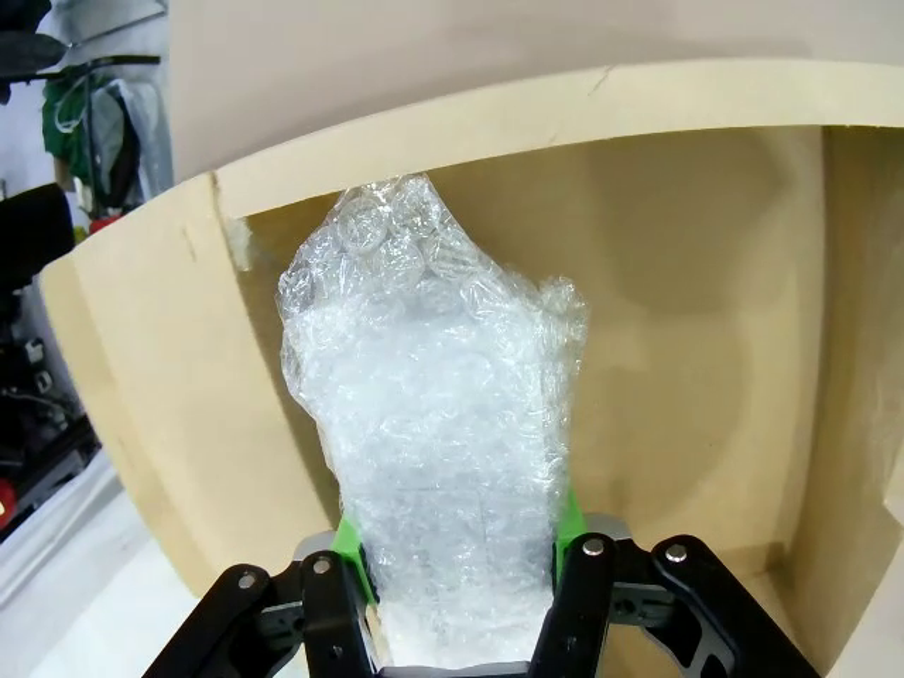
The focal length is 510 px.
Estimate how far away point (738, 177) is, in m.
0.159
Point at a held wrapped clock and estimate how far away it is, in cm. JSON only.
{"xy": [431, 410], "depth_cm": 10.3}
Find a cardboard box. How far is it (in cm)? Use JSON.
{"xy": [678, 283], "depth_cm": 18.1}
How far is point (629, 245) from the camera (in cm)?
18.0
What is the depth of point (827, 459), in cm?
17.7
